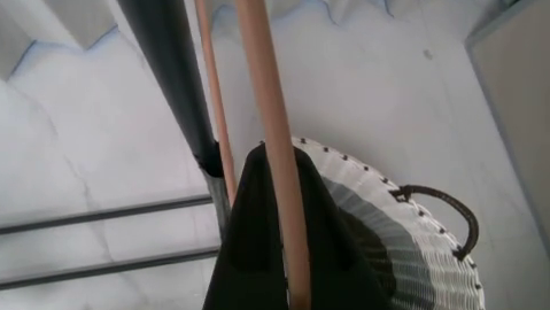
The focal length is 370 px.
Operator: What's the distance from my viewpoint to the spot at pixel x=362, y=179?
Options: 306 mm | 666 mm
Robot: 666 mm
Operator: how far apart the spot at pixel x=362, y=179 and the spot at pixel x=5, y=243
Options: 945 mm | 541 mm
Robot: 945 mm
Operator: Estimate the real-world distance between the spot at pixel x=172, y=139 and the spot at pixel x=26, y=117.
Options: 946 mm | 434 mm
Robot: 434 mm
